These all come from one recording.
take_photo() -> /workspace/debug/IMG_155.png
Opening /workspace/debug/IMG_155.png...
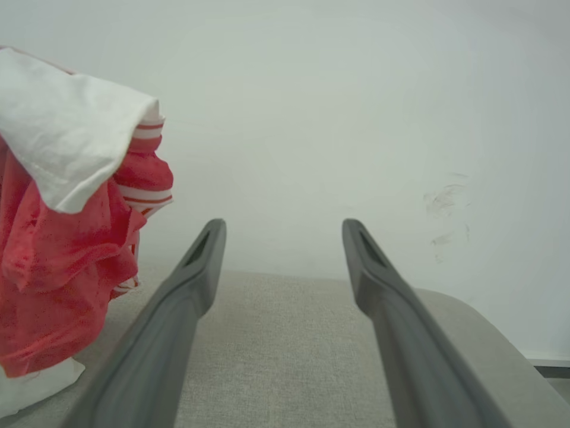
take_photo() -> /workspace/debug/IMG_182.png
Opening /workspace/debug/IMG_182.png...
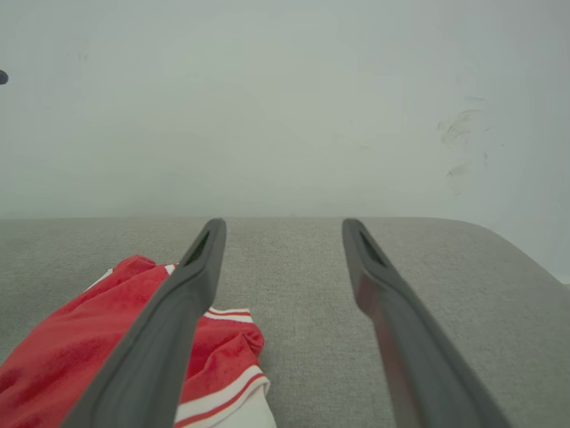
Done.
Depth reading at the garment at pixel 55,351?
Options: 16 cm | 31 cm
16 cm
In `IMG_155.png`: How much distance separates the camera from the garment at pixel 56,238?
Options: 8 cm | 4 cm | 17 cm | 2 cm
17 cm
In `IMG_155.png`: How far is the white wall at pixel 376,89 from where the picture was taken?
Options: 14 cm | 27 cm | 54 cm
54 cm
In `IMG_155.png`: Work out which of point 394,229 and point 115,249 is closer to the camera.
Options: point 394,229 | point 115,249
point 115,249
